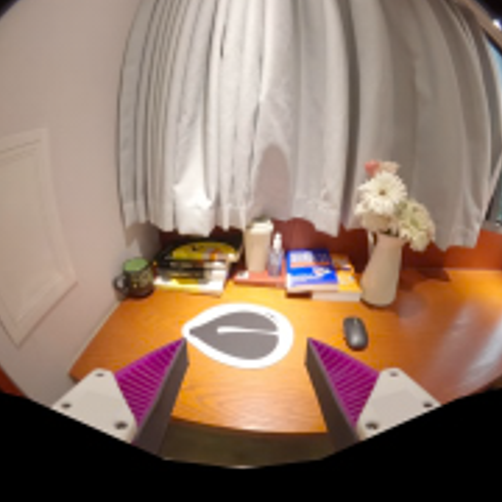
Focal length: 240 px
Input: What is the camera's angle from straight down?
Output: Approximately 62°
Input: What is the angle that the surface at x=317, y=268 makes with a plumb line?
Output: Approximately 83°
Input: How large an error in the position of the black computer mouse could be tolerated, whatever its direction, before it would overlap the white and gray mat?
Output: Approximately 12.5 cm
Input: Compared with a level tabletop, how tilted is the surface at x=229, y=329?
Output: Approximately 1°
